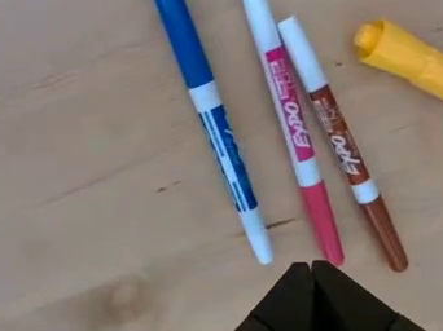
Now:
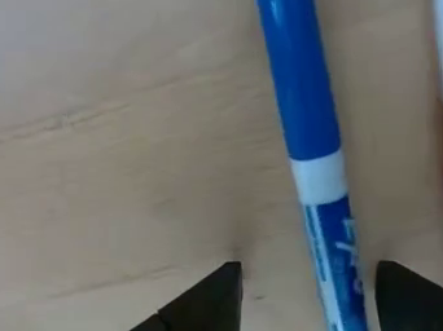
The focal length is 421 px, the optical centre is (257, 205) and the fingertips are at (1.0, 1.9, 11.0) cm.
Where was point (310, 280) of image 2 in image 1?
[211, 163]
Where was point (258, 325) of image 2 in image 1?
[180, 202]
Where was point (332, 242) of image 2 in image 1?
[222, 130]
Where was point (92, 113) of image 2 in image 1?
[63, 76]
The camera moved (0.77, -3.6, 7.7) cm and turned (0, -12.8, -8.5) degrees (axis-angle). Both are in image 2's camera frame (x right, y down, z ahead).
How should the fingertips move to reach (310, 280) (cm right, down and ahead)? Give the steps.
In image 1: (211, 163)
Lens distortion: small
Corrected for the turn = (211, 163) rotated by (0, 12.8, 8.5) degrees = (312, 164)
Parallax in y = 164 − 280 = -116 px
Pixels from centre = 164 − 205 = -41 px
Depth = (focal length × move down − pixels from centre × move ahead) ÷ parallax = (421 × (-3.6) − (-41) × 7.7) ÷ (-116) = (-1515.6 − (-315.7)) ÷ (-116) = -1199.9 ÷ (-116) = 10.3 cm
Right of the camera = (x − centre x) × depth ÷ focal length = (310 − 257) × 10.3 ÷ 421 = 1.3 cm
Down from the camera = (y − centre y) × depth ÷ focal length = (280 − 205) × 10.3 ÷ 421 = 1.8 cm
Offset = (right, down, depth) − fingertips = (1.3, 1.8, 10.3) − (1.0, 1.9, 11.0) = (0.3, -0.1, -0.7) cm
Between the fingers? yes
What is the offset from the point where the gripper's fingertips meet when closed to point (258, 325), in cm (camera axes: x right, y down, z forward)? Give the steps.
In image 1: (180, 202)
Lens distortion: small
Corrected for the turn = (180, 202) rotated by (0, 12.8, 8.5) degrees = (276, 198)
Parallax in y = 198 − 325 = -127 px
Pixels from centre = 198 − 205 = -7 px
Depth = (focal length × move down − pixels from centre × move ahead) ÷ parallax = (421 × (-3.6) − (-7) × 7.7) ÷ (-127) = (-1515.6 − (-53.9)) ÷ (-127) = -1461.7 ÷ (-127) = 11.5 cm
Right of the camera = (x − centre x) × depth ÷ focal length = (258 − 257) × 11.5 ÷ 421 = 0.0 cm
Down from the camera = (y − centre y) × depth ÷ focal length = (325 − 205) × 11.5 ÷ 421 = 3.3 cm
Offset = (right, down, depth) − fingertips = (0.0, 3.3, 11.5) − (1.0, 1.9, 11.0) = (-1.0, 1.4, 0.5) cm
Between the fingers? maybe
